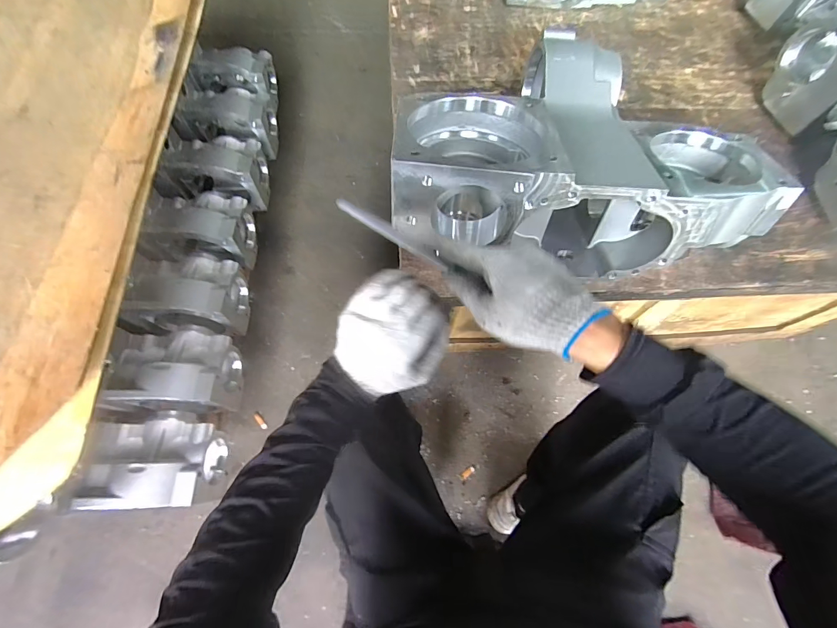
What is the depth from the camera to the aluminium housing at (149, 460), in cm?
67.3
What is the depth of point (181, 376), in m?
0.67
